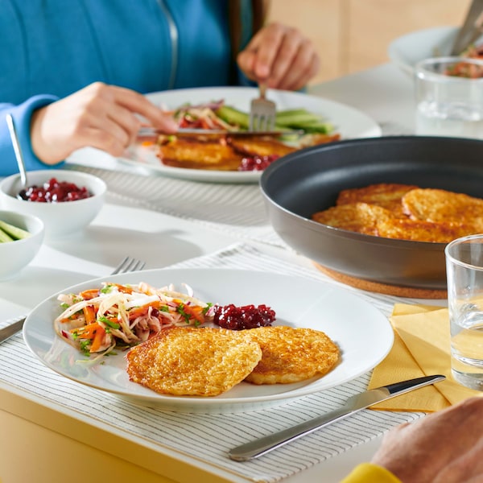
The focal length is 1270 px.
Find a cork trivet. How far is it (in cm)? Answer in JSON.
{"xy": [381, 286], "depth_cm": 102.6}
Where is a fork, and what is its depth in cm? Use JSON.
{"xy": [262, 112], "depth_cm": 143.1}
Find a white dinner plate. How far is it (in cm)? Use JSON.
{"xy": [229, 288], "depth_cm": 98.1}
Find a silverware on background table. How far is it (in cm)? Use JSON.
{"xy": [328, 418], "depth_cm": 82.5}
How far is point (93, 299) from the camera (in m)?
0.925
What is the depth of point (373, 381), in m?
0.881
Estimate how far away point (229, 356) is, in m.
0.854
